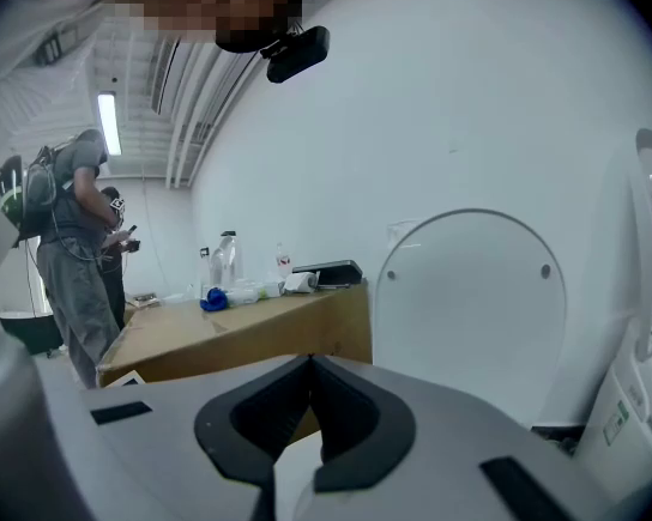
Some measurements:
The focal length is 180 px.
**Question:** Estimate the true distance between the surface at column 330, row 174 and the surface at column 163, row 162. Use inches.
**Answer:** approximately 126.8in

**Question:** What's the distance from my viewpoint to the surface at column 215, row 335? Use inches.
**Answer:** approximately 11.5in

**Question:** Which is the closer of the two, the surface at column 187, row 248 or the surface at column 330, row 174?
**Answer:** the surface at column 330, row 174

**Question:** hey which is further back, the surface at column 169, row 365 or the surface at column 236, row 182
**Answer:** the surface at column 236, row 182

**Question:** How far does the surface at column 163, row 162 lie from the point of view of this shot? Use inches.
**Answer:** approximately 83.3in

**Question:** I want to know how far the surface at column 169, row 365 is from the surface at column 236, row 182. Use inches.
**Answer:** approximately 59.7in

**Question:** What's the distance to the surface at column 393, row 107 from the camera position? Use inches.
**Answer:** approximately 21.3in

